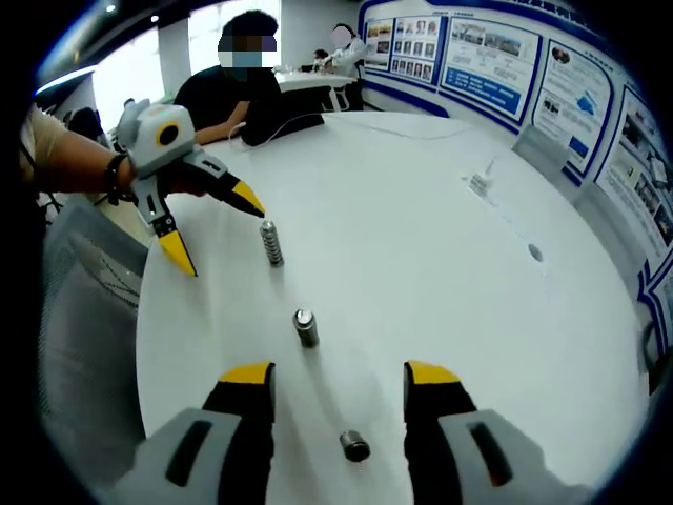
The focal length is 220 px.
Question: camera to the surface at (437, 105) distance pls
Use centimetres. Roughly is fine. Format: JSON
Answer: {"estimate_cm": 204}

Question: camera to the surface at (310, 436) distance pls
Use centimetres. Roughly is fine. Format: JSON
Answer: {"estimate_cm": 14}

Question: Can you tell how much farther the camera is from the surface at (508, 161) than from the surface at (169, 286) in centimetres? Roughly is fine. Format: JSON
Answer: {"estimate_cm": 33}

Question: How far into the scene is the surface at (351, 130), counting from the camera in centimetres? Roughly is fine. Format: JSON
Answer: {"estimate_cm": 51}

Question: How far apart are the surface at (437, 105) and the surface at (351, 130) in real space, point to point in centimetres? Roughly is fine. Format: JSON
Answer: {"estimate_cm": 247}

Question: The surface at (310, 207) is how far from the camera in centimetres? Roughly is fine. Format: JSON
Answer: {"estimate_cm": 30}

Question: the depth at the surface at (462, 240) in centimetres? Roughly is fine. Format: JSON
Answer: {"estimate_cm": 28}

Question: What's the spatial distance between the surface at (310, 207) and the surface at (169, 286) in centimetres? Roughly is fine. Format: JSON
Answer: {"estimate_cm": 22}

